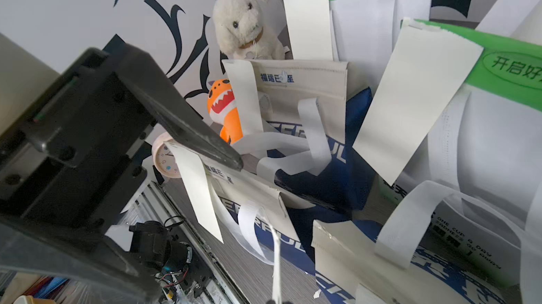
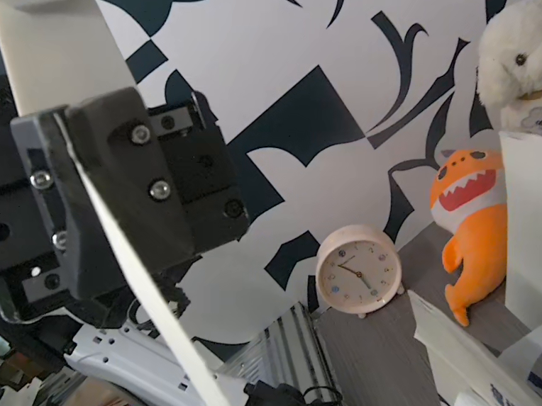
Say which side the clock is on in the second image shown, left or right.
Right.
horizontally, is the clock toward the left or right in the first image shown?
Left.
